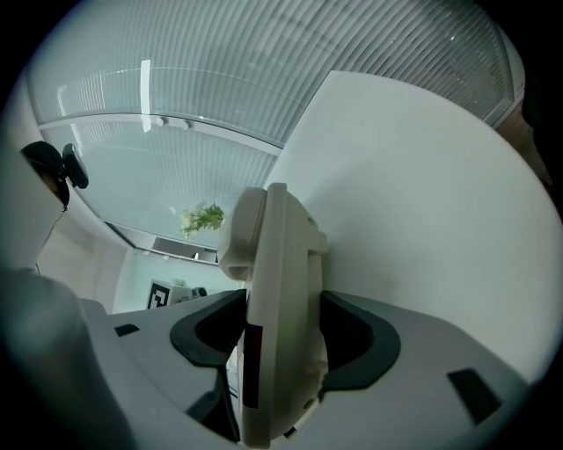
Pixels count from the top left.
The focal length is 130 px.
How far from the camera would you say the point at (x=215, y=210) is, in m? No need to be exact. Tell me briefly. The distance between the lens and the point at (x=215, y=210) is 0.51 m.
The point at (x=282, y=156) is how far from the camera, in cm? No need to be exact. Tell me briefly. The point at (x=282, y=156) sits 37 cm from the camera.
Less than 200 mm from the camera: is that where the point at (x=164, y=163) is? Nope.
